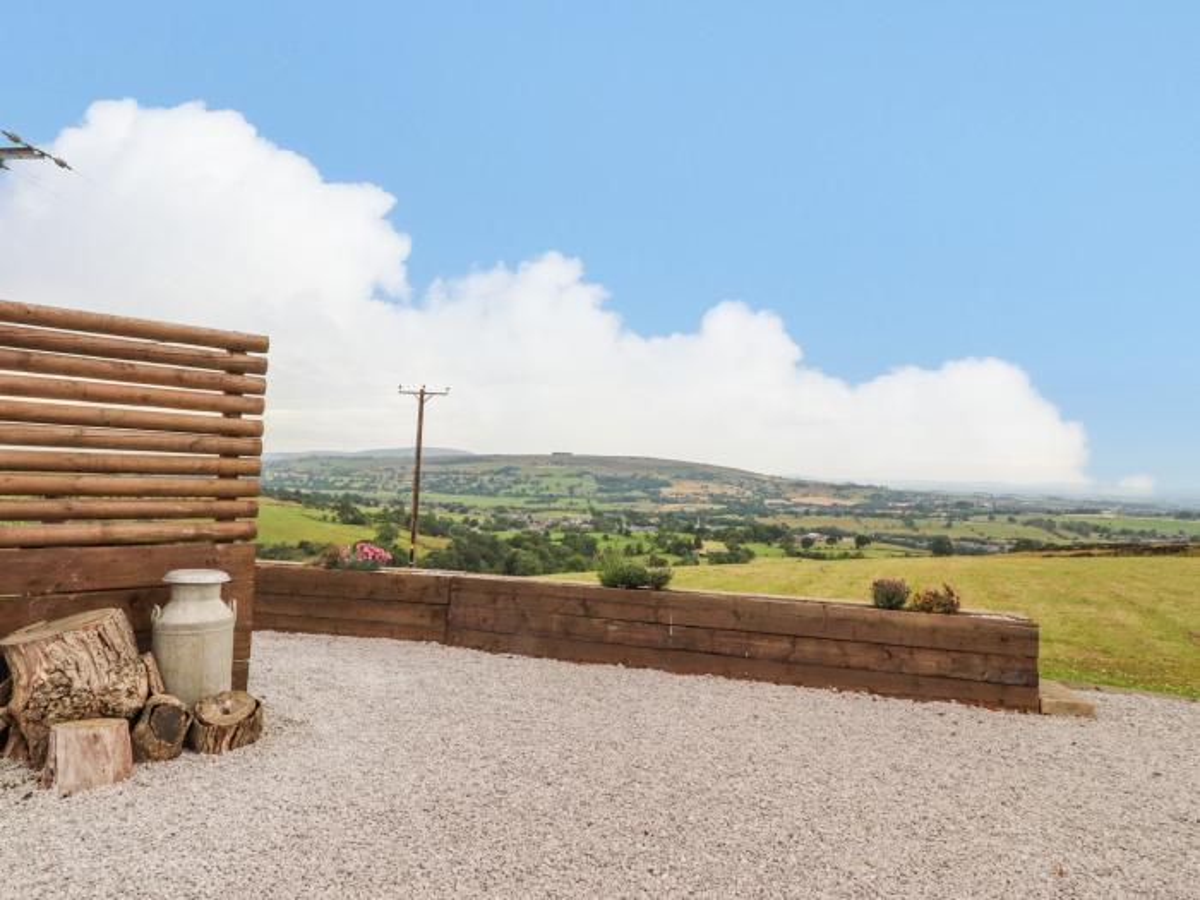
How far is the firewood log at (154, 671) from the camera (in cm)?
535.5
